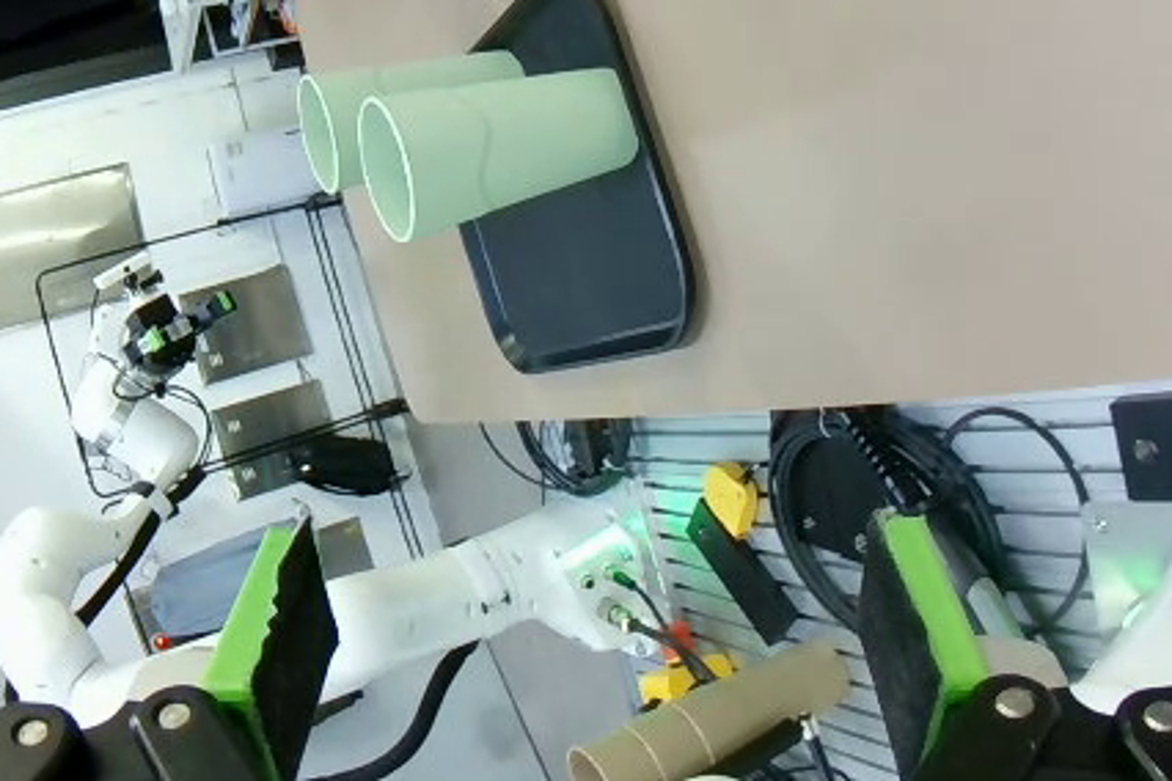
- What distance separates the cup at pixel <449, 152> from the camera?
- 0.546m.
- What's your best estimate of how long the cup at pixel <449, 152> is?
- Probably 0.165m.
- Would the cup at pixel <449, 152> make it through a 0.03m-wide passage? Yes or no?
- No
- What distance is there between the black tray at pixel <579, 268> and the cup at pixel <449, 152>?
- Just about 0.214m.
